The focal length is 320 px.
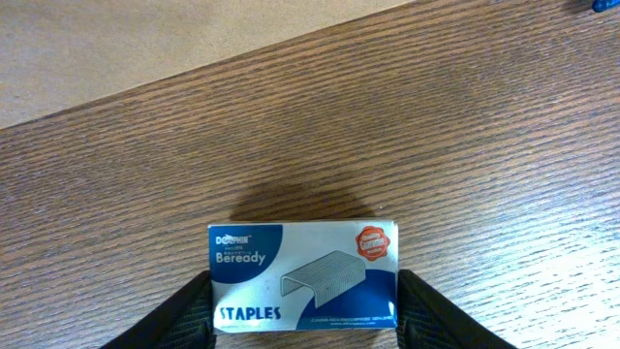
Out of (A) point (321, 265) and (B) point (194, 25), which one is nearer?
(A) point (321, 265)

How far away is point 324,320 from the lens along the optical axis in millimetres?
84

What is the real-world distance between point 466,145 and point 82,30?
13.6 cm

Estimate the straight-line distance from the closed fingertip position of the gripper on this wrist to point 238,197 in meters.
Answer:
0.036

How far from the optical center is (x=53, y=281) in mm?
102

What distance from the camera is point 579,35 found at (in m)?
0.109

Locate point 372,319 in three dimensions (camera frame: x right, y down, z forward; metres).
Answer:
(0.017, 0.039, 0.084)

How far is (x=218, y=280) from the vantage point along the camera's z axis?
0.278ft

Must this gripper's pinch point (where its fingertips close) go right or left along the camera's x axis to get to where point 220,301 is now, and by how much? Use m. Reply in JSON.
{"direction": "left", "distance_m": 0.023}

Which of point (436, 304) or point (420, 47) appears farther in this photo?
point (420, 47)

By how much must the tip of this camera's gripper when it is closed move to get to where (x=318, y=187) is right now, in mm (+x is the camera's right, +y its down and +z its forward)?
(4, -30, 9)

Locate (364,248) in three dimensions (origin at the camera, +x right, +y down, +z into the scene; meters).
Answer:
(0.015, 0.020, 0.085)

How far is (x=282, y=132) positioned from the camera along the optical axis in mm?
106

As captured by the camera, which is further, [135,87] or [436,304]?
[135,87]

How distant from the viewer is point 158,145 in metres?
0.106

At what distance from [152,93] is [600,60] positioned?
15.5cm

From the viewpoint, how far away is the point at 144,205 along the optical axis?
10.4cm

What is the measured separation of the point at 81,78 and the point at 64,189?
38 millimetres

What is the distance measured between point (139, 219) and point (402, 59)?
104 mm

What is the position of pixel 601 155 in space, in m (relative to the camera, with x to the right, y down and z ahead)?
(0.098, -0.007, 0.104)

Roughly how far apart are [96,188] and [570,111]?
163 millimetres

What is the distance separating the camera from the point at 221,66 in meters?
0.109

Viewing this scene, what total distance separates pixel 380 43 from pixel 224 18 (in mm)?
54

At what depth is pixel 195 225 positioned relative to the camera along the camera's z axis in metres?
0.103
